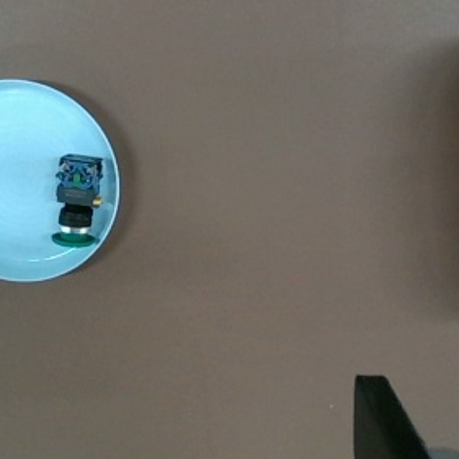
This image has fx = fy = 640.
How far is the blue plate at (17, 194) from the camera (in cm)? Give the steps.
Actual size ≈ 18.2 cm
Opposite edges: (17, 80), (17, 280)
Size in the image = 280 - 80 = 200 px
Depth = focal length × actual size / size in the image = 640 × 18.2 / 200 = 58.2 cm
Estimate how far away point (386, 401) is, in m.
0.133
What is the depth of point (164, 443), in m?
0.614
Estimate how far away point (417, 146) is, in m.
0.551
